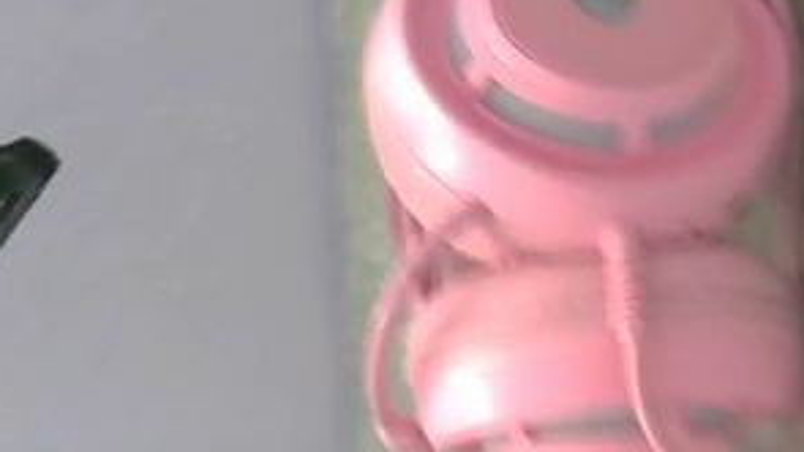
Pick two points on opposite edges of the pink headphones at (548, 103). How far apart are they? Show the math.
Real size ≈ 10.2 cm
Opposite edges: (367, 94), (800, 117)
Apparent size = √((800 − 367)² + (117 − 94)²) = 434 px
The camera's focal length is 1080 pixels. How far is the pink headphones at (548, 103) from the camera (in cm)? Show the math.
Depth = focal length × real size / apparent size = 1080 × 10.2 / 434 = 25.4 cm
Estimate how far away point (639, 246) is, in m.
0.237
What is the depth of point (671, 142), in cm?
23.8
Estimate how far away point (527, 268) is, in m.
0.244
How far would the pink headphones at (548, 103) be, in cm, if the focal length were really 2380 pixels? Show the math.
Depth = focal length × real size / apparent size = 2380 × 10.2 / 434 = 55.9 cm
